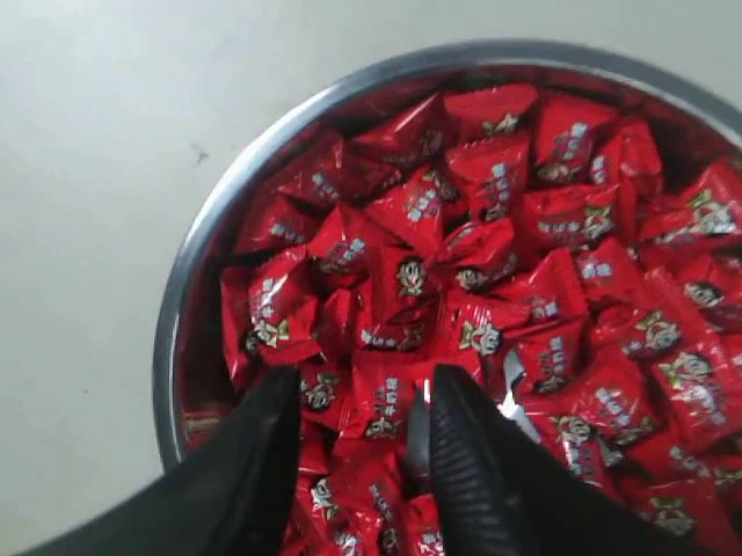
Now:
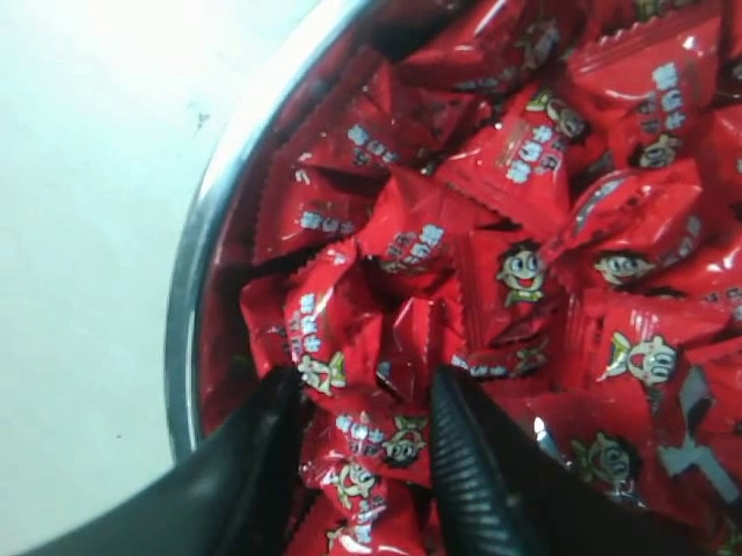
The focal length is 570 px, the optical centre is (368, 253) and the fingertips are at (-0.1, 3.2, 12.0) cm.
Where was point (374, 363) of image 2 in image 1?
[309, 331]
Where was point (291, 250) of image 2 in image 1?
[261, 248]
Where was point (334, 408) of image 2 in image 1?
[276, 361]
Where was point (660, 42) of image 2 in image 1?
[496, 151]
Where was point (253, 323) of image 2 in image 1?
[226, 295]
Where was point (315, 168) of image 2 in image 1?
[287, 196]
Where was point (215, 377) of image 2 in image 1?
[191, 333]
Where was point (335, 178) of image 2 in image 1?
[298, 205]
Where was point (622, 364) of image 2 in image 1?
[467, 341]
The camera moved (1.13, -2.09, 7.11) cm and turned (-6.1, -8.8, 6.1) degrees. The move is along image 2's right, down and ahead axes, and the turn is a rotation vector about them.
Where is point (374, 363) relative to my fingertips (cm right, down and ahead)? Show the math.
Match in image 1: (309, 331)
Lens distortion: small
Corrected for the turn = (309, 331) rotated by (6.1, 8.8, -6.1) degrees = (402, 271)
Parallax in y = 271 - 363 = -92 px
Pixels from centre = 271 - 253 = 18 px
Depth = (focal length × move down - pixels from centre × move ahead) / parallax = (570 × (-2.09) - 18 × 7.11) / (-92) = (-1191.3 - 127.98) / (-92) = -1319.28 / (-92) = 14.3 cm
Right of the camera = (x - centre x) × depth / focal length = (374 - 368) × 14.3 / 570 = 0.2 cm
Down from the camera = (y - centre y) × depth / focal length = (363 - 253) × 14.3 / 570 = 2.8 cm
From the fingertips = (right, down, depth) - fingertips = (0.2, 2.8, 14.3) - (-0.1, 3.2, 12.0) = (0.3, -0.4, 2.3) cm
Between the fingers? no
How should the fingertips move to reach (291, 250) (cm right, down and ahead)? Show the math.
Match in image 1: (261, 248)
Lens distortion: small
Corrected for the turn = (261, 248) rotated by (6.1, 8.8, -6.1) degrees = (346, 194)
Parallax in y = 194 - 250 = -56 px
Pixels from centre = 194 - 253 = -59 px
Depth = (focal length × move down - pixels from centre × move ahead) / parallax = (570 × (-2.09) - (-59) × 7.11) / (-56) = (-1191.3 - (-419.49)) / (-56) = -771.81 / (-56) = 13.8 cm
Right of the camera = (x - centre x) × depth / focal length = (291 - 368) × 13.8 / 570 = -1.9 cm
Down from the camera = (y - centre y) × depth / focal length = (250 - 253) × 13.8 / 570 = -0.1 cm
From the fingertips = (right, down, depth) - fingertips = (-1.9, -0.1, 13.8) - (-0.1, 3.2, 12.0) = (-1.8, -3.3, 1.8) cm
Between the fingers? no
